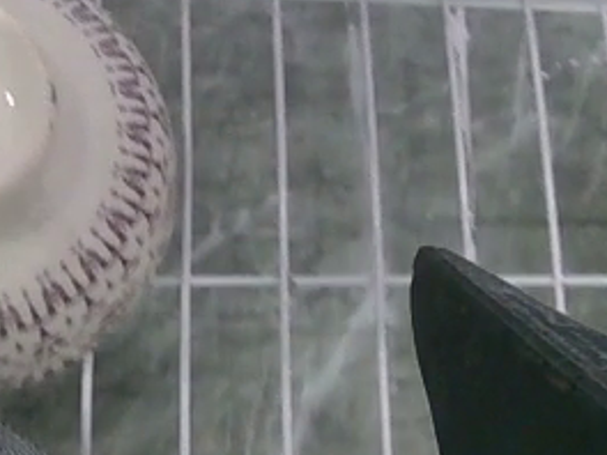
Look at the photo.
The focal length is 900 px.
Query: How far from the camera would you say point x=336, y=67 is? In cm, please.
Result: 31 cm
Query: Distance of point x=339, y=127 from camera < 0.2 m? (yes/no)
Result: No
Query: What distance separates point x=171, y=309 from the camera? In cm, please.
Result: 28 cm
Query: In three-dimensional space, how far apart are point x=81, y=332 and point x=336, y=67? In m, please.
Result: 0.14 m
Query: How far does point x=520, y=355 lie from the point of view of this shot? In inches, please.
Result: 4 in
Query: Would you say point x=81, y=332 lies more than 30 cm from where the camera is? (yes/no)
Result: No
